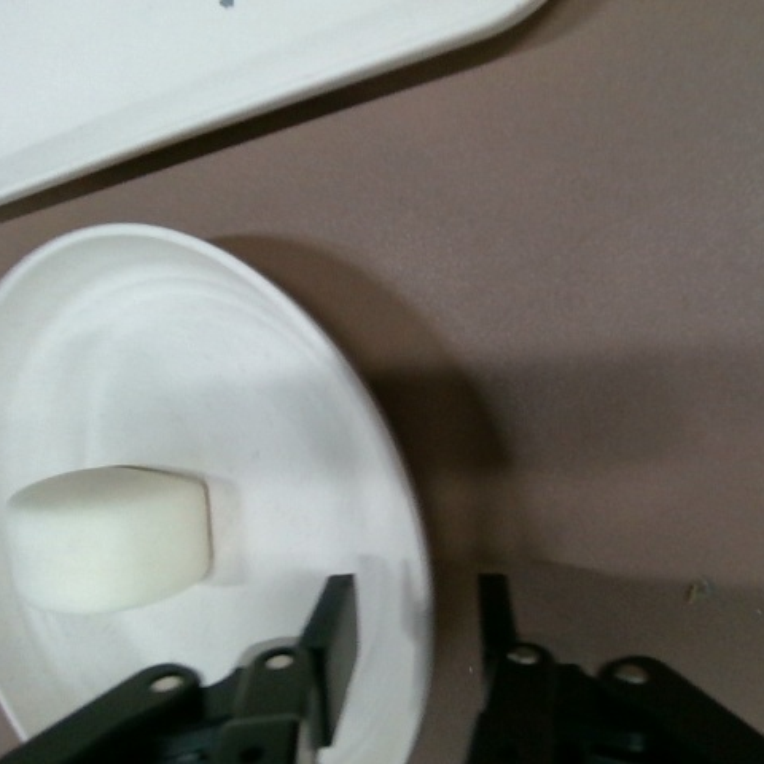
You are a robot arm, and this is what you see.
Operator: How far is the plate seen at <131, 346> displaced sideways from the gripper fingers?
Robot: Left: 0.093 m.
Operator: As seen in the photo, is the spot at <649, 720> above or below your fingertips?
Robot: Below.
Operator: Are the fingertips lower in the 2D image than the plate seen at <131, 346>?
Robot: Yes.
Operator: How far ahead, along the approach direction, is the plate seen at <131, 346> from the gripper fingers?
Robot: 0.042 m.
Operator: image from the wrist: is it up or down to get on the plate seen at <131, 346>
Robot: Up.
